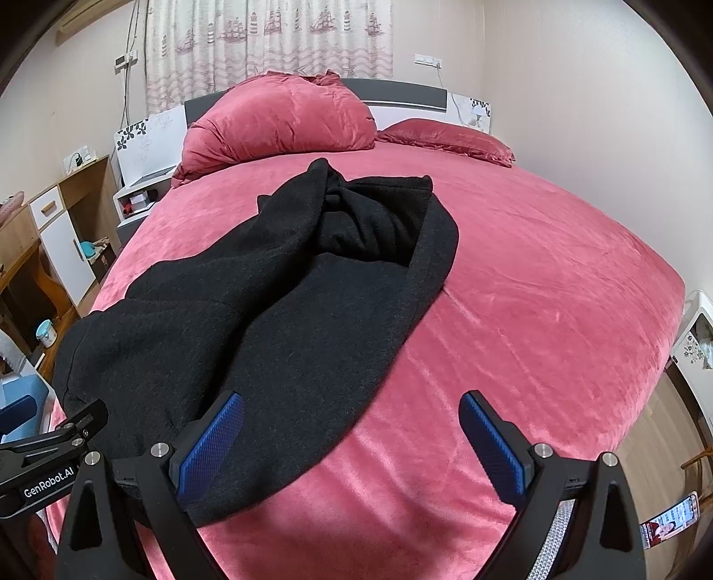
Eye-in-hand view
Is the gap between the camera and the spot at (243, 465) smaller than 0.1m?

No.

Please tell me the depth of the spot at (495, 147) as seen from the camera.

109.4cm.

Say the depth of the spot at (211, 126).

77.8cm.

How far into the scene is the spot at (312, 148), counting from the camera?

95.8cm.

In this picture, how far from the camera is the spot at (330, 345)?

27.1cm.

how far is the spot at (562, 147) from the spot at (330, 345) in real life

222.4cm.

